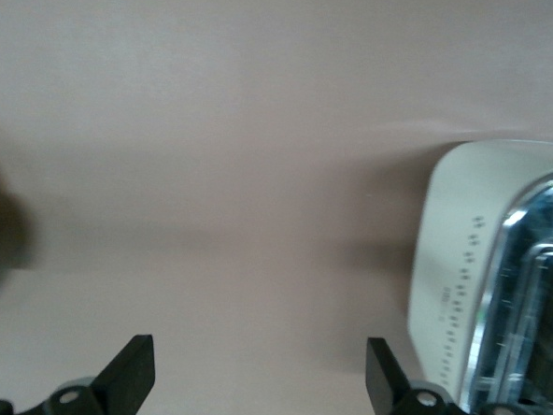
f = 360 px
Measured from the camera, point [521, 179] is 22.0 cm away.
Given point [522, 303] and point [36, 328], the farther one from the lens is point [36, 328].
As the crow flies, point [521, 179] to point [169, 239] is 36.0 cm.
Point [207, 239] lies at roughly 43.1 cm from the camera.
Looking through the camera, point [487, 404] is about 9.7 cm away.
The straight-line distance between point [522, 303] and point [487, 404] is 15.6 cm.
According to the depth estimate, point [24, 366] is 51.8 cm from the camera.
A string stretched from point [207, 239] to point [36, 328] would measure 28.5 cm.
